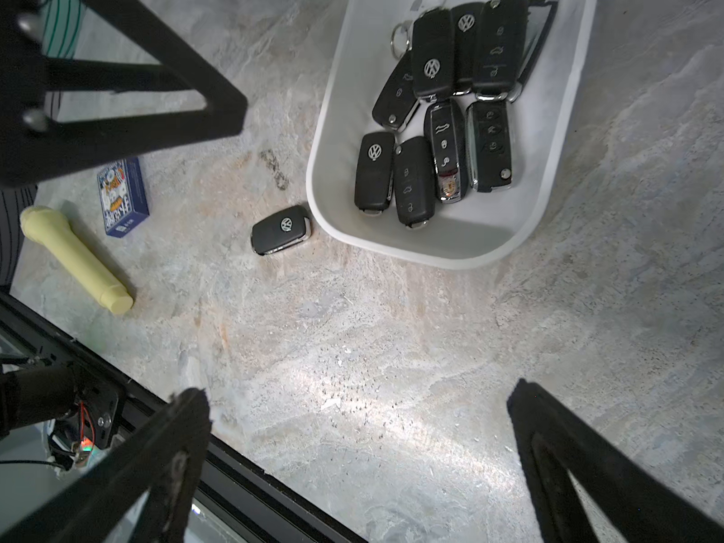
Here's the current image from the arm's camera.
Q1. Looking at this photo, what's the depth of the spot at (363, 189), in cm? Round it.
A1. about 28 cm

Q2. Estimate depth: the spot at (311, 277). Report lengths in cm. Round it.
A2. about 30 cm

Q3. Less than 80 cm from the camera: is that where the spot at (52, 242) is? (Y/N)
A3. Y

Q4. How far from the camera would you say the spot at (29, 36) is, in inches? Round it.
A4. about 3 in

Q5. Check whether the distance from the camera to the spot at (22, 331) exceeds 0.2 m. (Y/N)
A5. Y

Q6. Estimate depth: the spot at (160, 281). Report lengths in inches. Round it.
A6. about 15 in

